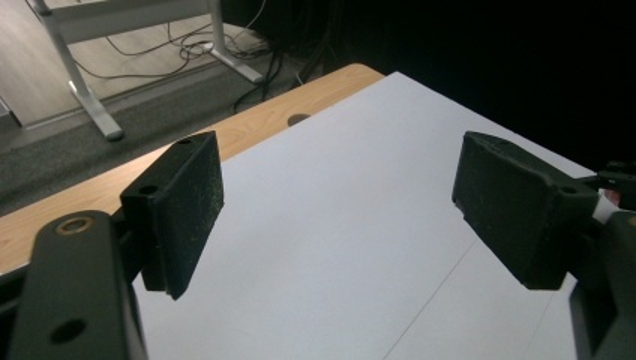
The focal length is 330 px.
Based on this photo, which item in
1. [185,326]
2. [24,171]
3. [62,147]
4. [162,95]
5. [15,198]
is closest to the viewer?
[185,326]

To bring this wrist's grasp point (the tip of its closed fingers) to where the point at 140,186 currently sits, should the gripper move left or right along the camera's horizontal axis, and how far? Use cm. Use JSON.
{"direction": "left", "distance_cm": 4.6}

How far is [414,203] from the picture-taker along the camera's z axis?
1.392 ft

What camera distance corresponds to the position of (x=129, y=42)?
2076 millimetres

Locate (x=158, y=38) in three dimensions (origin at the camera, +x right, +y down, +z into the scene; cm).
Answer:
(-106.6, -95.0, 216.1)

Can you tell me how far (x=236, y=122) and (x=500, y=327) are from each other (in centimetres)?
45.6

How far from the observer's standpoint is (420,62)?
4.572 feet

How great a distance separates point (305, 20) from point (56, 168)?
1.382 metres

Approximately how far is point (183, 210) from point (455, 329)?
319 mm

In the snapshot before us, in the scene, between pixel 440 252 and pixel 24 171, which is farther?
pixel 24 171

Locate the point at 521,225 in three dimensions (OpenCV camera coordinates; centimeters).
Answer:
(5.1, 1.1, 8.1)

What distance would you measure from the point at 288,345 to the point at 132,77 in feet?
6.439

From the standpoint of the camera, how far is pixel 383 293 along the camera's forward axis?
13.13 inches

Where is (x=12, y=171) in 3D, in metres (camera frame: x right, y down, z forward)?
(-1.198, -0.033, 1.269)

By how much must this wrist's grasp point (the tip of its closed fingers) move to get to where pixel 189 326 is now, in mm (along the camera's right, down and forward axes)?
(-120, 136, 184)

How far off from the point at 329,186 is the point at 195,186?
34.4 cm

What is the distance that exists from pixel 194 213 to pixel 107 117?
5.589 feet

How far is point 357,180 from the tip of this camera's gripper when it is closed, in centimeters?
33.8

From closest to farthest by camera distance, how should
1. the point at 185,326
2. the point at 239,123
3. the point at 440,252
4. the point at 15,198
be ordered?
the point at 185,326 < the point at 440,252 < the point at 239,123 < the point at 15,198

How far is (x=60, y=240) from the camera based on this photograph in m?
0.062

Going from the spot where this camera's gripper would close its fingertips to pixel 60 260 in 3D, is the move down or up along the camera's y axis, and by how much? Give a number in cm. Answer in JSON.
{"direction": "down", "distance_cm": 1.9}

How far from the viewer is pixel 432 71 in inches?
53.61

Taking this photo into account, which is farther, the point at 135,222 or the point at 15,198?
the point at 15,198

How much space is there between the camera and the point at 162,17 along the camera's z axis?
1624mm

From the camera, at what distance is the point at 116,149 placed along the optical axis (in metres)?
1.410

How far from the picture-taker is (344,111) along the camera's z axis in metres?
0.553

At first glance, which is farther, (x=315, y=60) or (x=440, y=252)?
(x=315, y=60)
